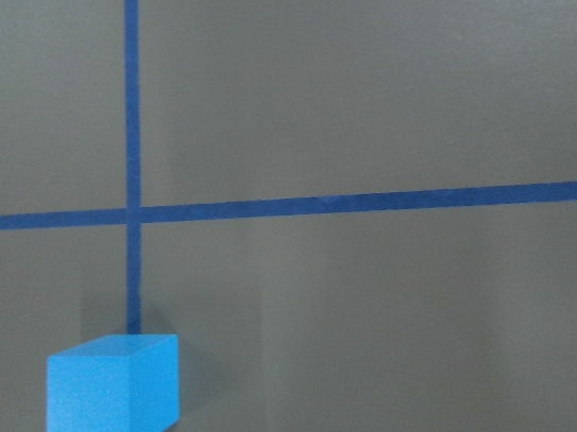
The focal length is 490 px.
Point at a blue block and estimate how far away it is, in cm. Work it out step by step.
Pixel: (114, 383)
Opposite edges: (47, 384), (177, 384)
Size in pixels = 177 - 47 = 130 px
True size ≈ 6.8 cm
Depth = focal length · true size / size in pixels = 490 · 6.8 / 130 = 25.6 cm
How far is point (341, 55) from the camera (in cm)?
28.8
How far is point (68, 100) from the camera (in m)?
0.32
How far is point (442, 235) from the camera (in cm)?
27.0
